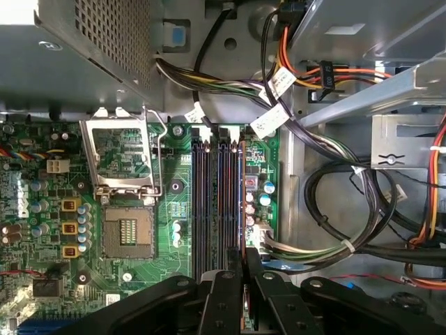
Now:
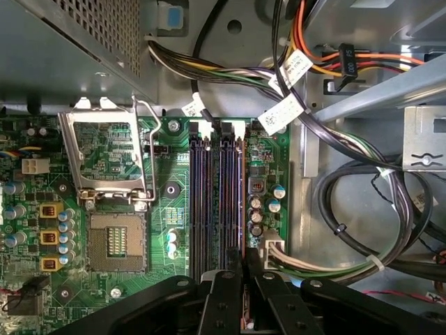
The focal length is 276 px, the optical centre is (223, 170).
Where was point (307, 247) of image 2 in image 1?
[295, 235]
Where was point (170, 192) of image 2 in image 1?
[174, 188]
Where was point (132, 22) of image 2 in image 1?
[143, 45]
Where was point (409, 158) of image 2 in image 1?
[376, 158]
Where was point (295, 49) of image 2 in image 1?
[281, 66]
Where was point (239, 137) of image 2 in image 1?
[234, 141]
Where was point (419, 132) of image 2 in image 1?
[385, 136]
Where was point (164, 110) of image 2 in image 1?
[169, 117]
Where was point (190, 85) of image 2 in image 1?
[192, 95]
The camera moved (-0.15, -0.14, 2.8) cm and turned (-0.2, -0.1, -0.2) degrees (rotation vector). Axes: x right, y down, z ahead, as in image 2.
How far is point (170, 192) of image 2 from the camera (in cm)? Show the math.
Match in image 1: (174, 188)
Lens distortion: small
With the camera's turn undone = (174, 188) rotated by (0.2, 0.1, 0.2) degrees = (174, 187)
Parallax in y = 187 − 192 = -5 px, too small to triangulate
Depth by eye ≈ 18.9 cm
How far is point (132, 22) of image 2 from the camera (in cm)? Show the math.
Match in image 1: (143, 45)
Lens distortion: small
With the camera's turn undone = (143, 45) rotated by (0.2, 0.1, 0.2) degrees = (144, 44)
Parallax in y = 44 − 22 = 22 px
Pixels from centre = 44 − 170 = -126 px
Depth = (focal length × move down − pixels from centre × move ahead) / parallax = (276 × (-0.14) − (-126) × 2.8) / 22 = (-38.64 − (-352.8)) / 22 = 314.16 / 22 = 14.3 cm
